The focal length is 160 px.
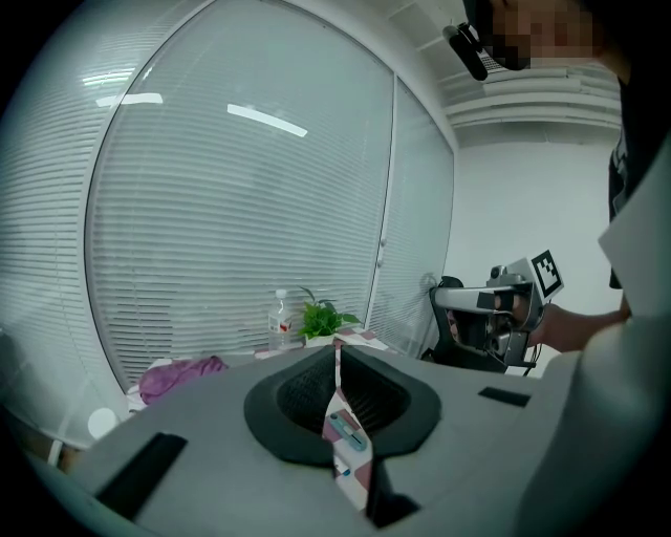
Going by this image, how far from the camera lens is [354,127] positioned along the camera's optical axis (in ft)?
1.86

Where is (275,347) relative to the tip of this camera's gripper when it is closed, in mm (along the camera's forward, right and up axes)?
(343, -204, -199)

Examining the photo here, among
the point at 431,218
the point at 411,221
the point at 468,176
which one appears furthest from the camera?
the point at 468,176

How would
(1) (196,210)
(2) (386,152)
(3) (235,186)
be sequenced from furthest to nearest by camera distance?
(2) (386,152) → (3) (235,186) → (1) (196,210)

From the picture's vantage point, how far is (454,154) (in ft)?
4.26

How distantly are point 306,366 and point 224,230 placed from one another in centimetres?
47.4

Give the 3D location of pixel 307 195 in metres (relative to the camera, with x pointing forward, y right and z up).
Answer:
(0.521, -0.103, 0.257)

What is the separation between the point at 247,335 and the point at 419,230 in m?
1.14

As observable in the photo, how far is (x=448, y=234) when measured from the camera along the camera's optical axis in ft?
4.58

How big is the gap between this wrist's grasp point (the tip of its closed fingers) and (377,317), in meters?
0.84

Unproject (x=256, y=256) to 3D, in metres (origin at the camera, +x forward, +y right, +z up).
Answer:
(0.464, -0.253, 0.038)

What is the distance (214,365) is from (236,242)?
1.183 feet

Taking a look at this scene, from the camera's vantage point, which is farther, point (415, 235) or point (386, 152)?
point (415, 235)

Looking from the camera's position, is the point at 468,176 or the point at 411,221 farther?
the point at 468,176

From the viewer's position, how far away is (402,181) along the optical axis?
80.8 centimetres

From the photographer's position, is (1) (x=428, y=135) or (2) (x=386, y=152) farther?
(1) (x=428, y=135)

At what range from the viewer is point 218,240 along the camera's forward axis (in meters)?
0.39

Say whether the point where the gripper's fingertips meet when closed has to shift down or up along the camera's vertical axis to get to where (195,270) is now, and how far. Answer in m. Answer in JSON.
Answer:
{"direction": "up", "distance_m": 0.049}

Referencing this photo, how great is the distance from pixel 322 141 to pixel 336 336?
0.79 m

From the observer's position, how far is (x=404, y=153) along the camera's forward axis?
0.78m

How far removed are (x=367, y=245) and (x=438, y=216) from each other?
92.1cm

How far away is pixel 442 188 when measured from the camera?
1.19 meters

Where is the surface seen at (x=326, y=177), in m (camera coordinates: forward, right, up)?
(0.547, -0.039, 0.343)

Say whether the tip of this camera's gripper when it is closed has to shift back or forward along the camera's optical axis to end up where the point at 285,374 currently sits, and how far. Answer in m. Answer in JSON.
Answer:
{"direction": "back", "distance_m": 0.044}

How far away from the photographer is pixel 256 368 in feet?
0.22

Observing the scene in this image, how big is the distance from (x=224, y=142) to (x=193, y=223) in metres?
0.26

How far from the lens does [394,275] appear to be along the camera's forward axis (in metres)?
0.90
